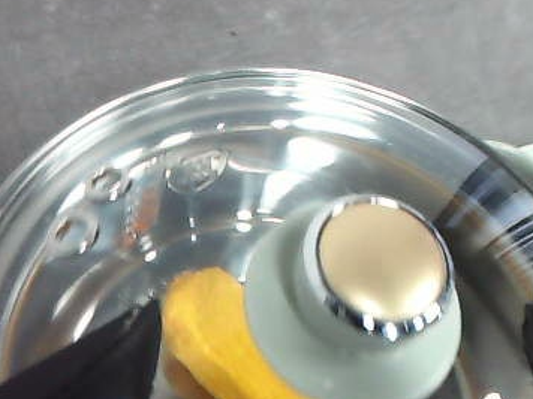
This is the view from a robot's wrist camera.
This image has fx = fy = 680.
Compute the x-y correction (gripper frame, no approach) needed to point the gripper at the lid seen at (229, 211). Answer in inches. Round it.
left 2 in and down 2 in
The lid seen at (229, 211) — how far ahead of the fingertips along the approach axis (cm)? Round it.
about 19 cm
